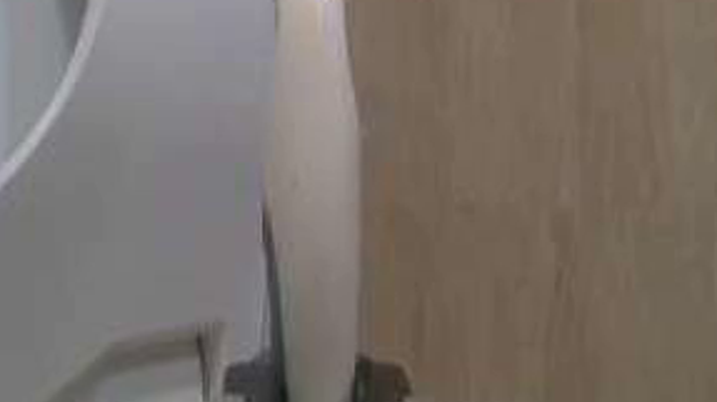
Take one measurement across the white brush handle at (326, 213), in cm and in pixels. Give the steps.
Physical size ≈ 1.9 cm
Opposite edges: (268, 213), (360, 213)
Apparent size = 360 − 268 = 92 px
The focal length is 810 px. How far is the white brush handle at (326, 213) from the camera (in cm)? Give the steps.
Distance = focal length × physical size / apparent size = 810 × 1.9 / 92 = 16.7 cm
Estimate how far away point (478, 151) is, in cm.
64.1
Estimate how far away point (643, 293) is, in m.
0.543
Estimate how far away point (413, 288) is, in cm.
68.2
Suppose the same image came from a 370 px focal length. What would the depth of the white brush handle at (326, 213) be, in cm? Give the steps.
Distance = focal length × physical size / apparent size = 370 × 1.9 / 92 = 7.6 cm
